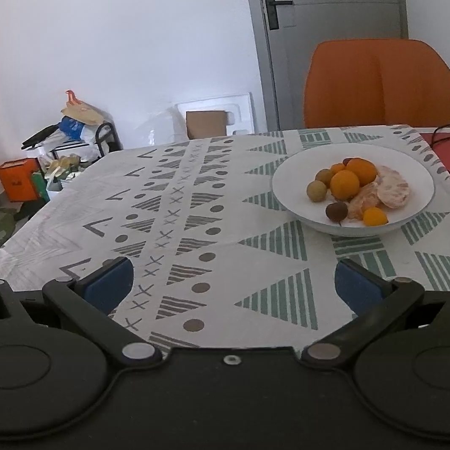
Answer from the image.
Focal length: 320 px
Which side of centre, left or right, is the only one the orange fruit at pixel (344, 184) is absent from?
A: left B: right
A
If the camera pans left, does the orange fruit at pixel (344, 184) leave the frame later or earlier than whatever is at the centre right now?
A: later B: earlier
B
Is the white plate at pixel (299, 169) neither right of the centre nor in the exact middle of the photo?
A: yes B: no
B
